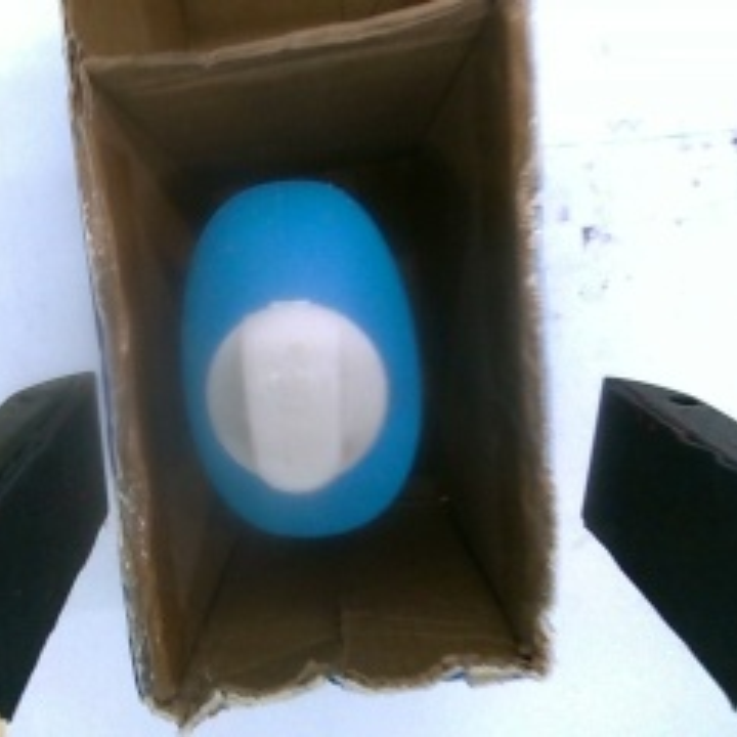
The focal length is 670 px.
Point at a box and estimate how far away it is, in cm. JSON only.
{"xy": [363, 96], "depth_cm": 19.0}
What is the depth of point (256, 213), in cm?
14.7
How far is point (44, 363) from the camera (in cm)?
33.5
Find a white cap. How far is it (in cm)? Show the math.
Pixel: (296, 376)
Endpoints: (234, 330), (362, 458)
Size in pixels = √((362 − 234)² + (458 − 330)²) = 181 px
Physical size ≈ 3.3 cm
Depth = focal length × physical size ÷ size in pixels = 670 × 3.3 ÷ 181 = 12.2 cm
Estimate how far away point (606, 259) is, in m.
0.300
